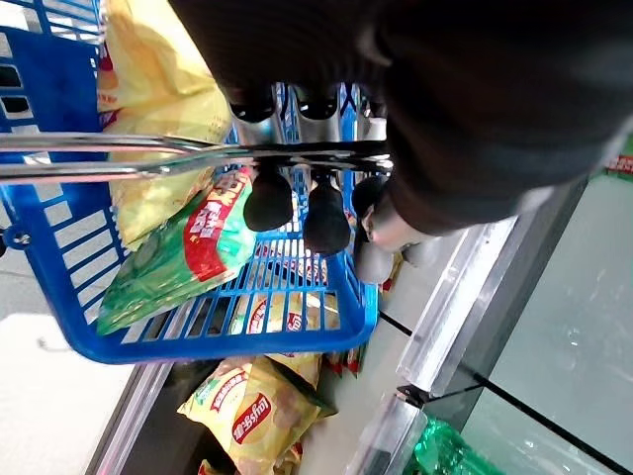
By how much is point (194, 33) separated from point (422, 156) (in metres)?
0.054

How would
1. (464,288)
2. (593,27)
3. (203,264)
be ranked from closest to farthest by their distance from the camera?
1. (593,27)
2. (203,264)
3. (464,288)

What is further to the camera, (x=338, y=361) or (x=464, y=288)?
(x=338, y=361)

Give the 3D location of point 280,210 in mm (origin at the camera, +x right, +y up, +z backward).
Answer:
(-17, 18, -120)

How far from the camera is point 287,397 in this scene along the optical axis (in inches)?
23.76

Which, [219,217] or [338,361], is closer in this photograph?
[219,217]

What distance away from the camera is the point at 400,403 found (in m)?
0.337

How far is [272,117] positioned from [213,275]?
12.1cm

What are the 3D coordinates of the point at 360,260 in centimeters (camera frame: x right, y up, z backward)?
(1.5, -0.2, -12.6)

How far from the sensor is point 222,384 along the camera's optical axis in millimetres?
617

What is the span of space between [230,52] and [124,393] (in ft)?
2.638

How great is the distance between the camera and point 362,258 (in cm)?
12.5

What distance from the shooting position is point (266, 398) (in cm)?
60.0

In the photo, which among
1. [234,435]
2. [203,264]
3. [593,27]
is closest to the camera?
[593,27]

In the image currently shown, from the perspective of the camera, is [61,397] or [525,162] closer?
[525,162]

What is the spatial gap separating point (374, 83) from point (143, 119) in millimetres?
188

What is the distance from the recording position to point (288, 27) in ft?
0.194

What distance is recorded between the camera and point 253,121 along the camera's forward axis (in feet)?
0.337

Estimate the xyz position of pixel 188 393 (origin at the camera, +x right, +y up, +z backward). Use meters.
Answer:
(-0.278, -0.285, -0.641)

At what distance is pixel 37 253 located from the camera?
19.2cm

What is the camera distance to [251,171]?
124 mm

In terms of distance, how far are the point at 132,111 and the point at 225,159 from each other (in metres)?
0.134
